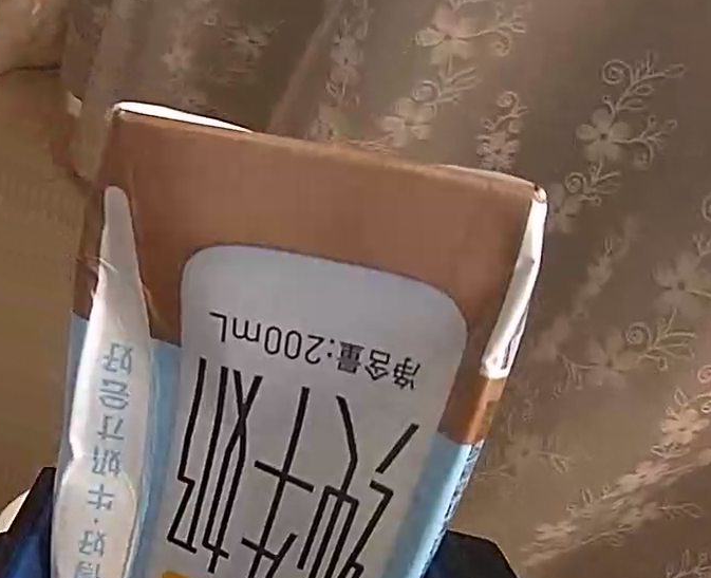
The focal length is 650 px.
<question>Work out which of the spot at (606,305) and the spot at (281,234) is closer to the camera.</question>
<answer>The spot at (281,234) is nearer.</answer>
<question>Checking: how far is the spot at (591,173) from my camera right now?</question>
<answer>I'd say 47.2 cm.</answer>
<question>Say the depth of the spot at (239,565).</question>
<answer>8.2 cm.</answer>
